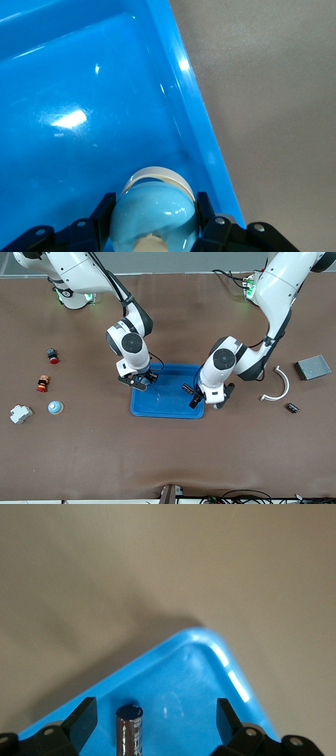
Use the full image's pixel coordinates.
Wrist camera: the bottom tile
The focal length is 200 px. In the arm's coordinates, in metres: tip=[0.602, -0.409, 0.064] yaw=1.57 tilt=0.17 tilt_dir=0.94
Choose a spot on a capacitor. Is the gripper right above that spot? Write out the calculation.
Capacitor: at (129, 729)
Spot straight below the gripper: (152, 676)
Error right in the picture ≈ -0.027 m
Error up in the picture ≈ -0.046 m
Picture right, in the arm's axes = (cos(yaw), sin(yaw)) = (cos(1.57), sin(1.57)) = (0.001, 1.000)
Picture up, in the arm's axes = (-sin(yaw), cos(yaw)) = (-1.000, 0.001)
Move = error right × picture right + error up × picture up = -0.027 × (0.001, 1.000) + (-0.046) × (-1.000, 0.001) = (0.046, -0.027) m
Target = tip + move = (0.602, -0.409) + (0.046, -0.027) = (0.648, -0.436) m
Distance to move = √(0.046² + (-0.027)²) = 0.053 m
Lined up (within 0.02 m)? 0.053 ≥ 0.02, so no
